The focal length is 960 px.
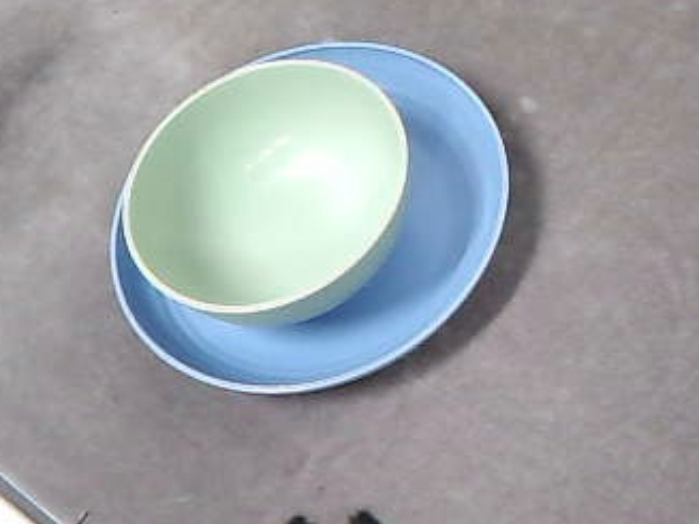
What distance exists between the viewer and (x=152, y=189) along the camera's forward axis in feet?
1.555

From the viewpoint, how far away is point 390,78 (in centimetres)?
50.6

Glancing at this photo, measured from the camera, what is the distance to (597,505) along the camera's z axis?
15.06 inches

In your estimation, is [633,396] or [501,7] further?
[501,7]

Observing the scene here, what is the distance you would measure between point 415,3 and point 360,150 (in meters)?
0.120

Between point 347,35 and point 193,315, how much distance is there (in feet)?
0.606

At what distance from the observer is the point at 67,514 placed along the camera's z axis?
43.9 centimetres

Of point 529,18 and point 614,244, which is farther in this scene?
point 529,18

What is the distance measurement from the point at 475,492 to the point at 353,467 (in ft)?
0.179

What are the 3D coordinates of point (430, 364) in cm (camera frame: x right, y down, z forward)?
(3.7, 4.6, 43.2)

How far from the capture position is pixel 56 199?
53.9 centimetres

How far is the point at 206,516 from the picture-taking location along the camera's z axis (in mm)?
422

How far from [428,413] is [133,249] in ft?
0.508

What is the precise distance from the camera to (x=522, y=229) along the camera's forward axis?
0.454 meters

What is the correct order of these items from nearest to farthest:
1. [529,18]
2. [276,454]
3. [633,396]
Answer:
1. [633,396]
2. [276,454]
3. [529,18]

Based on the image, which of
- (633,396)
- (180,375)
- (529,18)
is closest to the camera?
(633,396)

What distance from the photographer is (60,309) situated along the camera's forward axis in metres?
0.500

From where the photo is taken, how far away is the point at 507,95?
0.496 m

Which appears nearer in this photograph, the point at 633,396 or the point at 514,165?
the point at 633,396

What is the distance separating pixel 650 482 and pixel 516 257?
0.390ft

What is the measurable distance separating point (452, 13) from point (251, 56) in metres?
0.115

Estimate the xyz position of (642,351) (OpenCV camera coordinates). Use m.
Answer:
(0.124, 0.038, 0.410)

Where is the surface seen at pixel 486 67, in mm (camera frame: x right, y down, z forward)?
(71, -101, 509)
